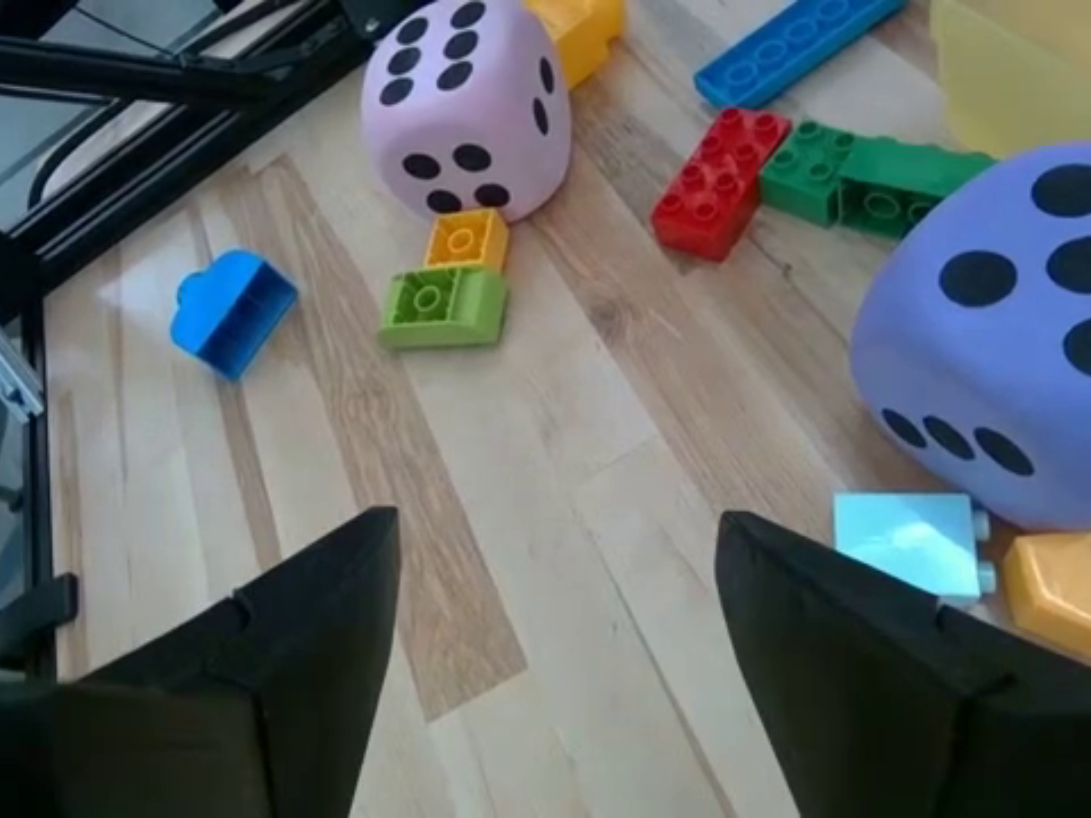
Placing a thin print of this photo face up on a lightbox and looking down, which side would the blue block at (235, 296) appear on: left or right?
left

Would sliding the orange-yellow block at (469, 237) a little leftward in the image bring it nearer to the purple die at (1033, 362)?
no

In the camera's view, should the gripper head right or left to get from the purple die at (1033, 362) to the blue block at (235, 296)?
left

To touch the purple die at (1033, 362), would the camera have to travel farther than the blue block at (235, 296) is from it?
no

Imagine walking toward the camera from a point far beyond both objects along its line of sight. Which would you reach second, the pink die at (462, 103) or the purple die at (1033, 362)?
the purple die

